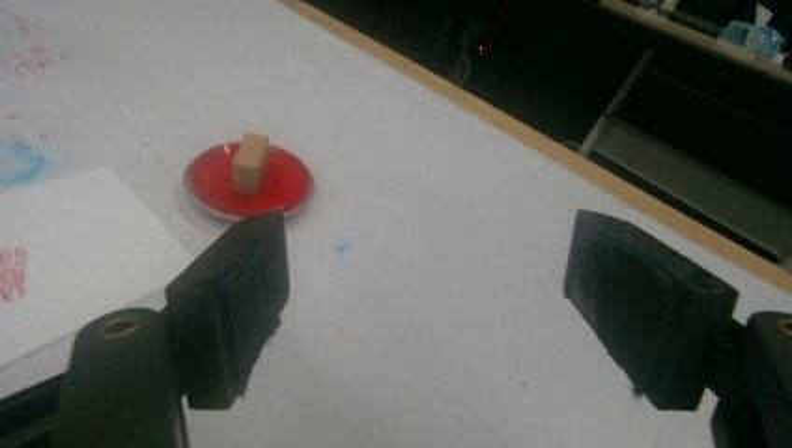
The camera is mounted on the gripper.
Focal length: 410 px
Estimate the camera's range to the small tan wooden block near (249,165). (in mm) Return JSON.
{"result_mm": 233}
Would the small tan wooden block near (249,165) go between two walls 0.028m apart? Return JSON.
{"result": true}
